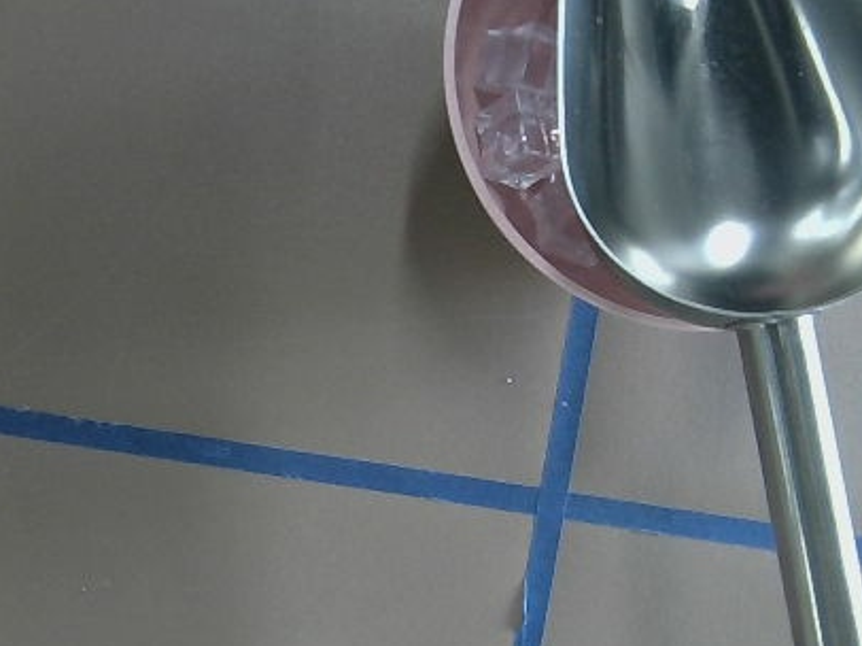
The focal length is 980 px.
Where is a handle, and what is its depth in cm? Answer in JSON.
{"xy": [795, 432], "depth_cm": 24.9}
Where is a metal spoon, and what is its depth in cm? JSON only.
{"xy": [752, 126], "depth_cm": 27.1}
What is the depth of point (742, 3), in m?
0.273
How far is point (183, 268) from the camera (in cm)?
34.2
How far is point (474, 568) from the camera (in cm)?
35.0
